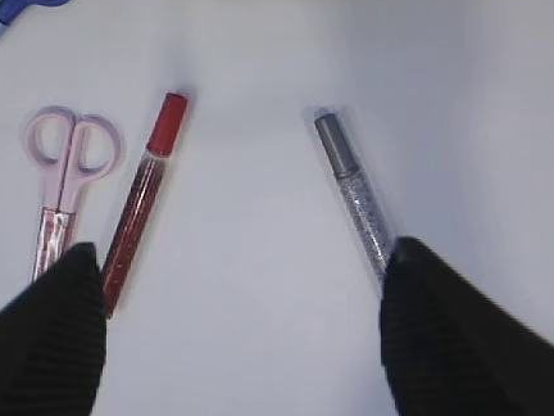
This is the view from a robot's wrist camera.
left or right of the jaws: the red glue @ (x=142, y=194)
left
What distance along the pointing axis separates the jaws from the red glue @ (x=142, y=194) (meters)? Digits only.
0.194
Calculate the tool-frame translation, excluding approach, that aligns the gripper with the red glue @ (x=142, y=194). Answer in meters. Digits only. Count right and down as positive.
-0.048, 0.100
